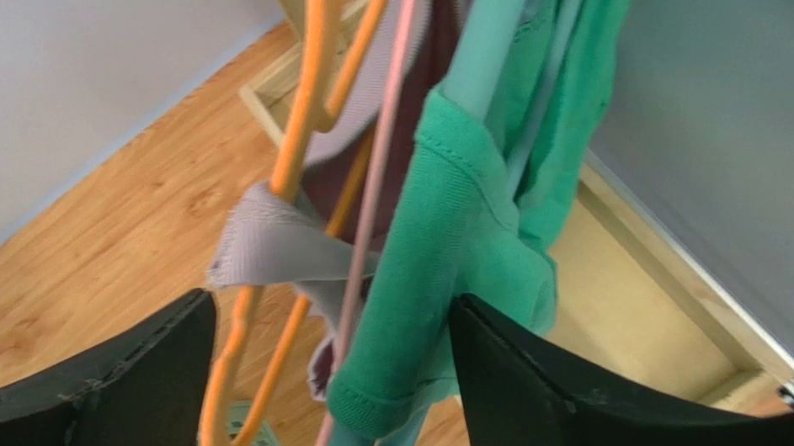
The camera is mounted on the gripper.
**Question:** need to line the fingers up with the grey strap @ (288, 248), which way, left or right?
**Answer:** I'd say left.

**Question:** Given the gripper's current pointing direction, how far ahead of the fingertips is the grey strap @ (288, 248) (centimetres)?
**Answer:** Close to 1.7 cm.

